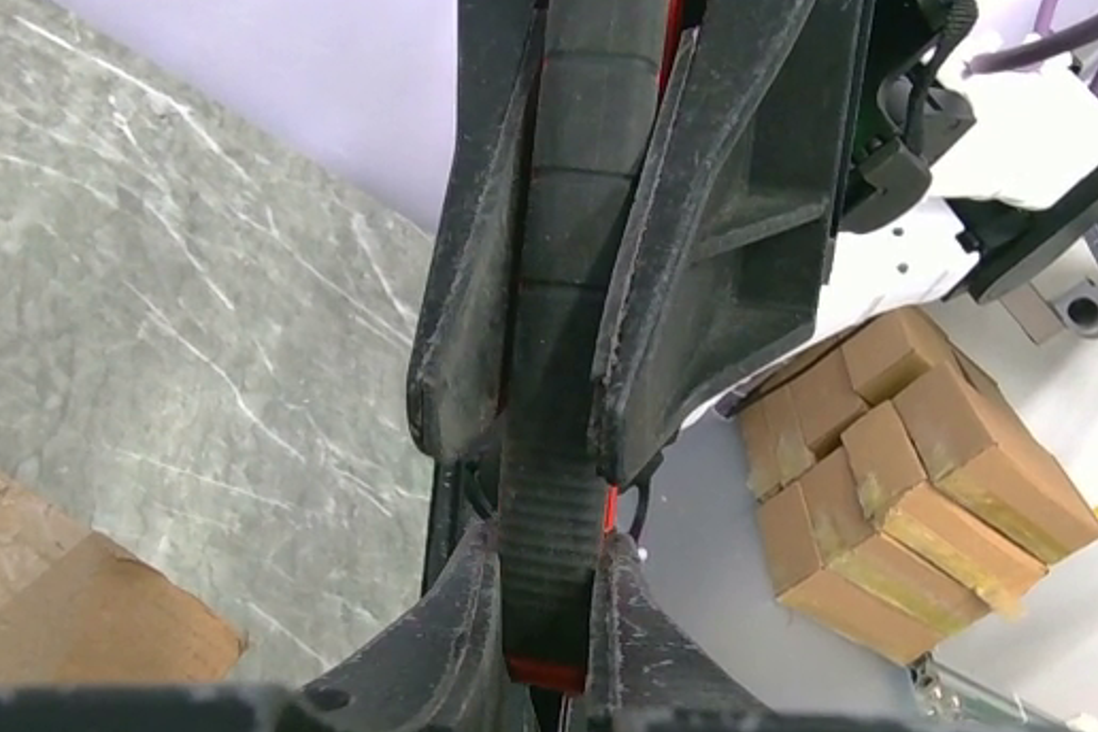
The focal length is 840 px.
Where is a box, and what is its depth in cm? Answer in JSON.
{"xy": [982, 456], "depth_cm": 58.1}
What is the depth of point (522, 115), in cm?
12.0
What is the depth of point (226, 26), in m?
0.58
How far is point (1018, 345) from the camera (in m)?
0.83
